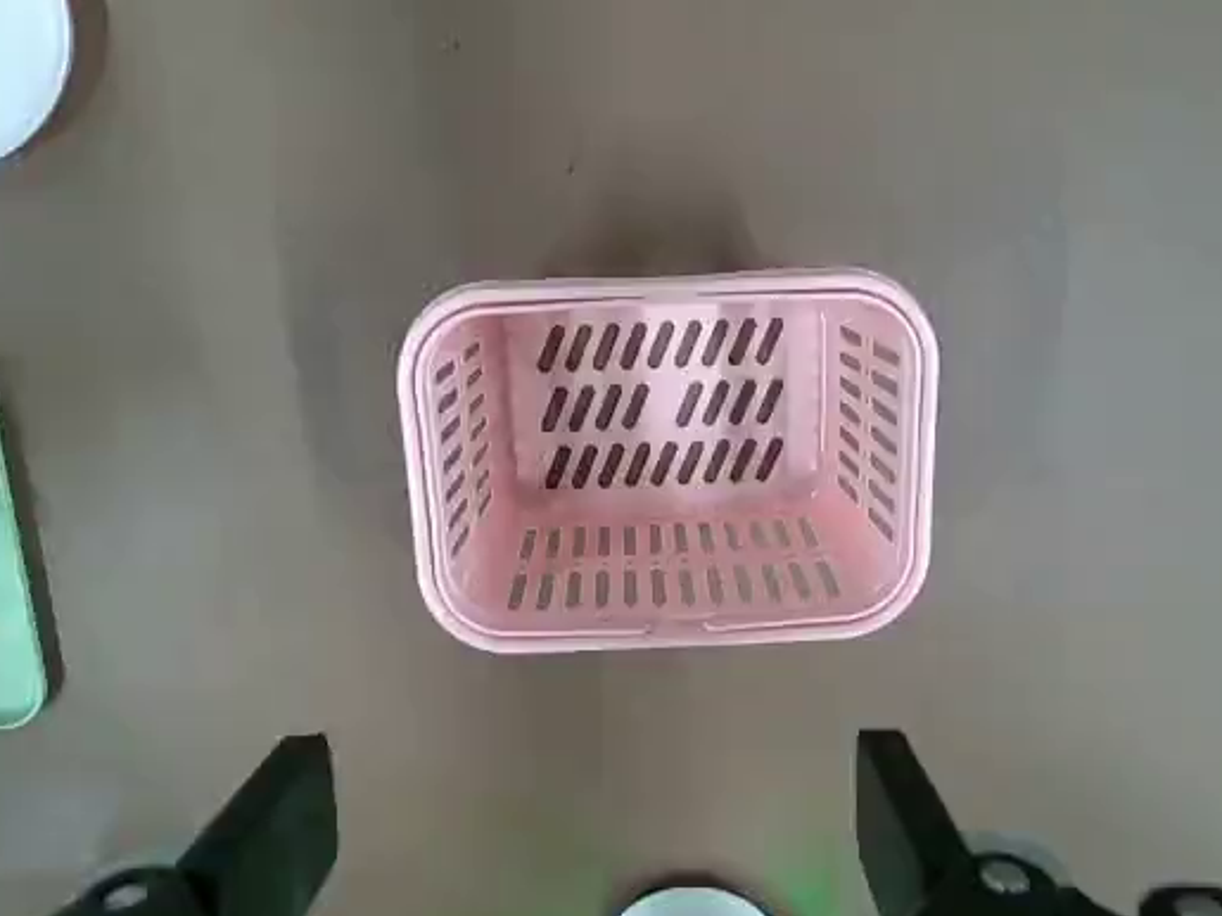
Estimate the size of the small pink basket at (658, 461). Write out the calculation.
Actual size ≈ 27.2 cm
Opposite edges: (408, 472), (932, 450)
Size in the image = √((932 - 408)² + (472 - 450)²) = 524 px
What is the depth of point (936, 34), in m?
0.564
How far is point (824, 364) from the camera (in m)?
0.613
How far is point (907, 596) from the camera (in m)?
0.496
